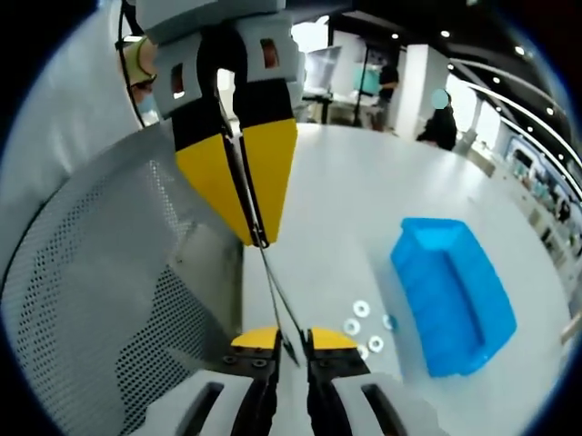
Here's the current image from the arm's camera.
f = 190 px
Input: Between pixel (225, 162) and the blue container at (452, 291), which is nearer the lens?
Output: pixel (225, 162)
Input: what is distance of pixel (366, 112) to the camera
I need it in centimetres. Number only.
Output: 186.0
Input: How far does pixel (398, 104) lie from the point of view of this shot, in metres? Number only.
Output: 2.953
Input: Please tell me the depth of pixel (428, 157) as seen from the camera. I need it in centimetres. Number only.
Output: 53.3
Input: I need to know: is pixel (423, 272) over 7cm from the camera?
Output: Yes
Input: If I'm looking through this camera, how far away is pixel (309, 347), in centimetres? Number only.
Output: 8.2
